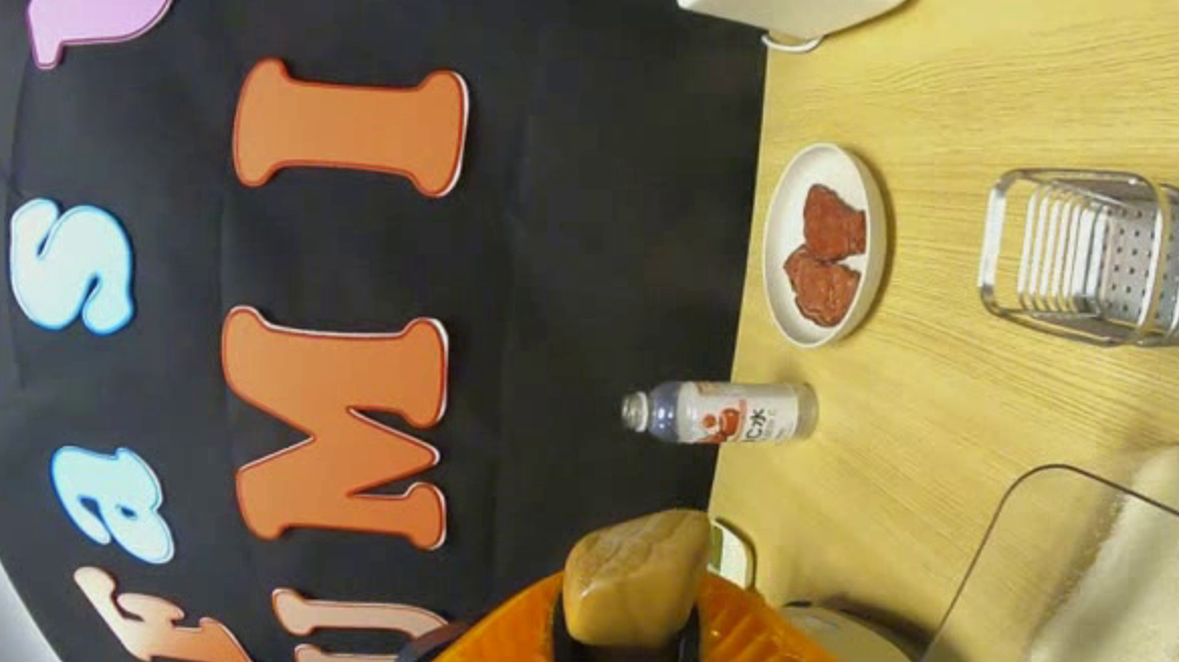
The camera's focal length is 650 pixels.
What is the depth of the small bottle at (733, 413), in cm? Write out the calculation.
True size ≈ 18.4 cm
Edge pixels: (622, 413), (816, 413)
Size in the image = 816 − 622 = 194 px
Depth = focal length × true size / size in the image = 650 × 18.4 / 194 = 61.6 cm
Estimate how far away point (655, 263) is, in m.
0.802
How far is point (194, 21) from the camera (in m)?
0.635
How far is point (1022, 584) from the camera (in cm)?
30.6
